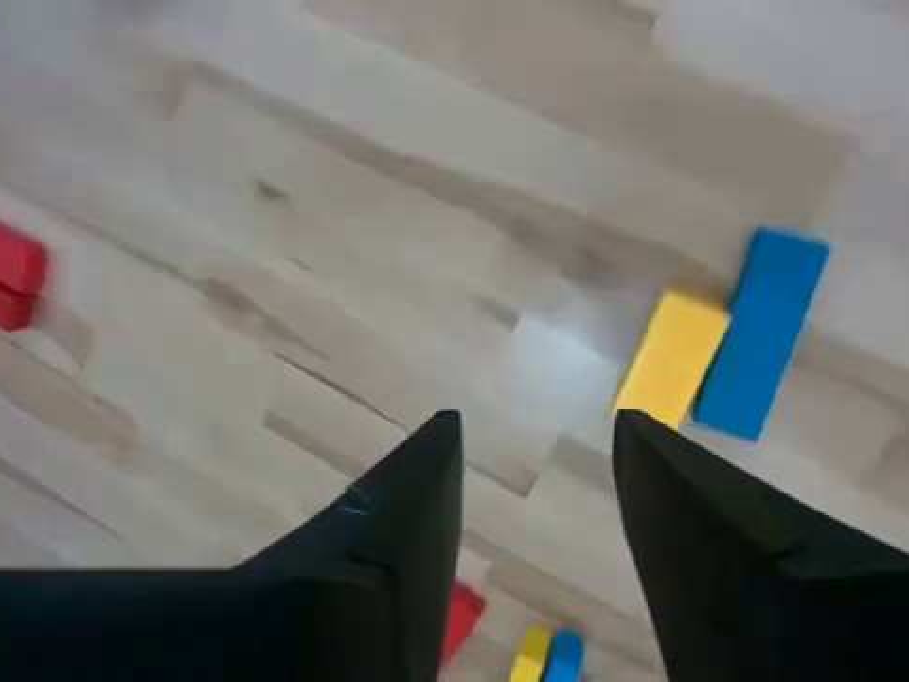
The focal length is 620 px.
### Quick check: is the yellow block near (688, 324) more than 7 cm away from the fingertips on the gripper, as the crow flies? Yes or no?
yes

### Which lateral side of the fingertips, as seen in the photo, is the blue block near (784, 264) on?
right

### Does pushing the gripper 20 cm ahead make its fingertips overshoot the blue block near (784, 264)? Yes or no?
yes

